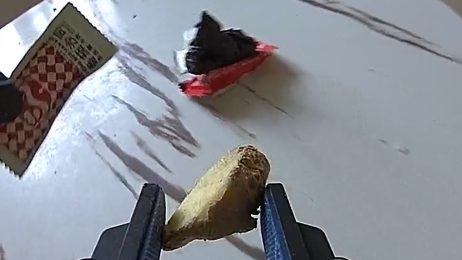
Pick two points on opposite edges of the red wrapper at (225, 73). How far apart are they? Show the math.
Actual size: about 7.5 cm
Endpoints: (185, 94), (276, 48)
Size in the image = sqrt((276 - 185)^2 + (94 - 48)^2) = 102 px
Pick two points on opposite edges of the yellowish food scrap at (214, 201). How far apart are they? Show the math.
Actual size: about 2.3 cm
Endpoints: (194, 186), (250, 229)
Size in the image = sqrt((250 - 194)^2 + (229 - 186)^2) = 71 px
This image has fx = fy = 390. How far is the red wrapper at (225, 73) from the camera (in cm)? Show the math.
Depth = focal length * actual size / size in the image = 390 * 7.5 / 102 = 28.7 cm
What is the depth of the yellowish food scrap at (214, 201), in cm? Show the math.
Depth = focal length * actual size / size in the image = 390 * 2.3 / 71 = 12.6 cm
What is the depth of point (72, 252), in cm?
21.4
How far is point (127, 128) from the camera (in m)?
0.278
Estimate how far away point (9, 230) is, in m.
0.232
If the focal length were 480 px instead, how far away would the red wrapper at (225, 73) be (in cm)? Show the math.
Depth = focal length * actual size / size in the image = 480 * 7.5 / 102 = 35.3 cm
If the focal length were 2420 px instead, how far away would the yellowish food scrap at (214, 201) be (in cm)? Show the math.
Depth = focal length * actual size / size in the image = 2420 * 2.3 / 71 = 78.4 cm
